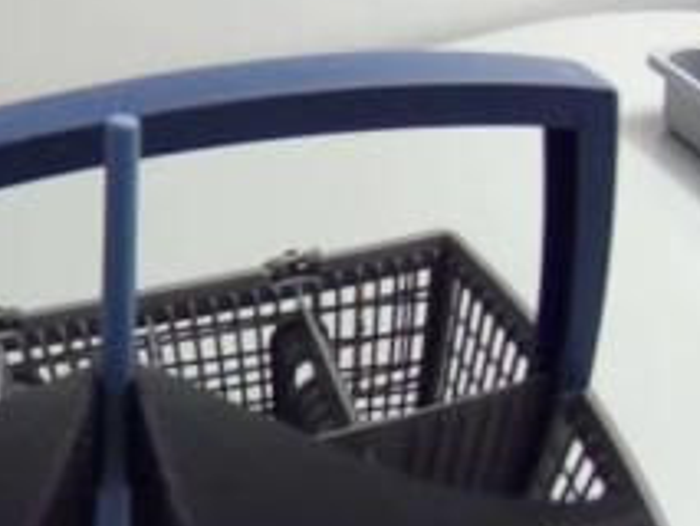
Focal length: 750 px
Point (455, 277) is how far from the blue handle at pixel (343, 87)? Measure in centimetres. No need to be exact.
14 cm
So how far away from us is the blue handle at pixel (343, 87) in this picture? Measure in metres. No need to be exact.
0.12 m
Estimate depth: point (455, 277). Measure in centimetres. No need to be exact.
26 cm
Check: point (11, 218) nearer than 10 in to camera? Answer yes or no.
no
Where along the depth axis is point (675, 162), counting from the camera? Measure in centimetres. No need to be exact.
53 cm
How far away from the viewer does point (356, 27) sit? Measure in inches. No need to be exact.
27 in
